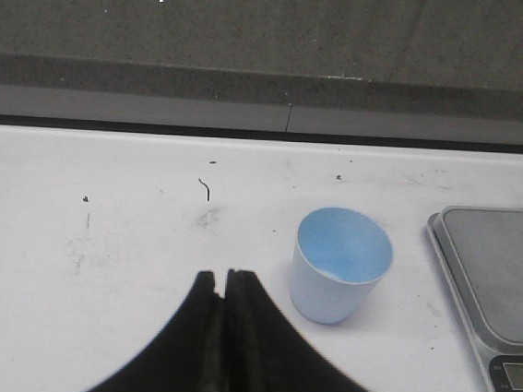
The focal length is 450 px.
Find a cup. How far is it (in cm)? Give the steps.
Location: (343, 249)
Opposite edges: (332, 323), (350, 210)
Size in the image = sqrt((350 - 332)^2 + (323 - 210)^2) = 114 px
Physical size ≈ 9.8 cm
Distance from the camera = focal length * physical size / size in the image = 450 * 9.8 / 114 = 38.7 cm
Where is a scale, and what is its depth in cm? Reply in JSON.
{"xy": [477, 240], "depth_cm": 42.3}
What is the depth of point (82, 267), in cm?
41.3
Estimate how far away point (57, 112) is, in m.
0.536
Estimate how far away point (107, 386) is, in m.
0.067
